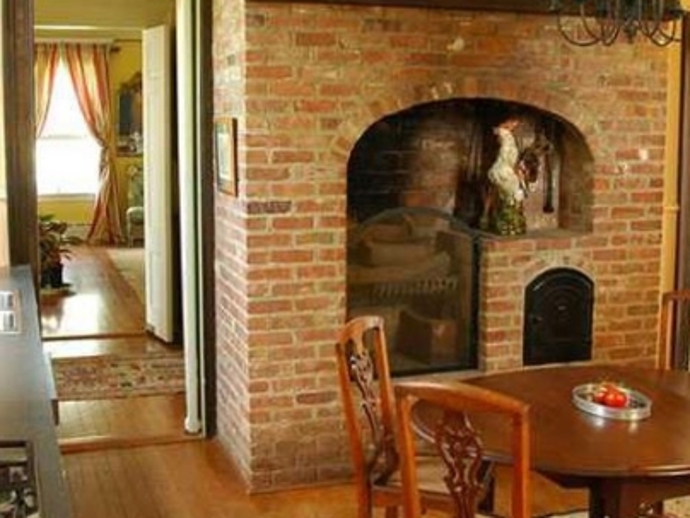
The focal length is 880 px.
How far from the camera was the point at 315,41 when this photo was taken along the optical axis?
353 cm

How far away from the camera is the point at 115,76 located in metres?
10.5

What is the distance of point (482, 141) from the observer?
4172 millimetres

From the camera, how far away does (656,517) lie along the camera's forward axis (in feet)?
11.4

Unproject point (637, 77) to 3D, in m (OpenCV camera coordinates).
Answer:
(1.35, -0.84, 4.12)

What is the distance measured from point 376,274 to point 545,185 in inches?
38.3

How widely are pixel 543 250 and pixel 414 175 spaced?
673 mm

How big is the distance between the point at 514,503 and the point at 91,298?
19.6ft

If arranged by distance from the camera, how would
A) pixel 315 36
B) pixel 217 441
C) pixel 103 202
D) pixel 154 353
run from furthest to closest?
pixel 103 202
pixel 154 353
pixel 217 441
pixel 315 36

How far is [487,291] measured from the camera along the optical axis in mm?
3989

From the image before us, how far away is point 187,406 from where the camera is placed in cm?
438

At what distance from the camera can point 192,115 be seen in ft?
13.6

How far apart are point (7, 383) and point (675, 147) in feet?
12.1

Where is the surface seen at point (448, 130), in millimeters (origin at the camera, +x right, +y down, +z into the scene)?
(481, -600, 4132)

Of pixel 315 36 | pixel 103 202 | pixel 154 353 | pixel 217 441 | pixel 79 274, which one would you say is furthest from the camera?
pixel 103 202

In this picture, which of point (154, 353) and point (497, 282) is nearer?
point (497, 282)

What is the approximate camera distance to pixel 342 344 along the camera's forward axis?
2.73 metres

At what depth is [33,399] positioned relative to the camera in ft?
6.83

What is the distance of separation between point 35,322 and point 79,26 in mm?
5198

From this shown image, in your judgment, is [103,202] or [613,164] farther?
[103,202]

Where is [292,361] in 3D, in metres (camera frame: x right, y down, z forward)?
(-0.22, 0.42, 3.68)

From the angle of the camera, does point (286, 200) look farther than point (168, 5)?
No

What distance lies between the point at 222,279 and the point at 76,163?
7145 millimetres
